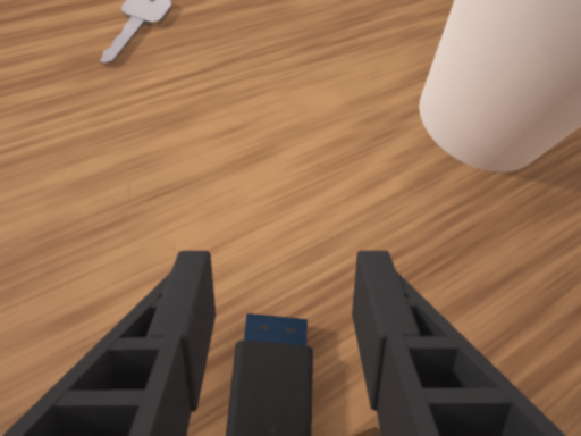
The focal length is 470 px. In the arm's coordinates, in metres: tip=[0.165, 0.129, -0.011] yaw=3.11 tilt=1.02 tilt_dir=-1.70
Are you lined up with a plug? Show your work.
Plug: at (271, 379)
Where the gripper would land if it went straight down: (267, 328)
Gap right in the picture ≈ 0.002 m
Gap up in the picture ≈ -0.016 m
Picture right, in the arm's axes = (cos(yaw), sin(yaw)) = (cos(3.11), sin(3.11)) = (-1.000, 0.032)
Picture up, in the arm's axes = (-sin(yaw), cos(yaw)) = (-0.032, -1.000)
Move = gap right × picture right + gap up × picture up = 0.002 × (-1.000, 0.032) + (-0.016) × (-0.032, -1.000) = (-0.001, 0.016) m
Goal = tip + move = (0.165, 0.129) + (-0.001, 0.016) = (0.164, 0.145) m
Distance to move = √((-0.001)² + 0.016²) = 0.016 m
Lined up (within 0.02 m)? 0.016 < 0.02, so yes
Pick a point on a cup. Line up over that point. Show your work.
Cup: at (505, 81)
Where the gripper would land if it went straight down: (267, 328)
Gap right in the picture ≈ 0.080 m
Gap up in the picture ≈ 0.080 m
Picture right, in the arm's axes = (cos(yaw), sin(yaw)) = (cos(3.11), sin(3.11)) = (-1.000, 0.032)
Picture up, in the arm's axes = (-sin(yaw), cos(yaw)) = (-0.032, -1.000)
Move = gap right × picture right + gap up × picture up = 0.080 × (-1.000, 0.032) + 0.080 × (-0.032, -1.000) = (-0.083, -0.077) m
Goal = tip + move = (0.165, 0.129) + (-0.083, -0.077) = (0.082, 0.052) m
Distance to move = √((-0.083)² + (-0.077)²) = 0.113 m
Lined up before the move (within 0.02 m)? 0.113 ≥ 0.02, so no
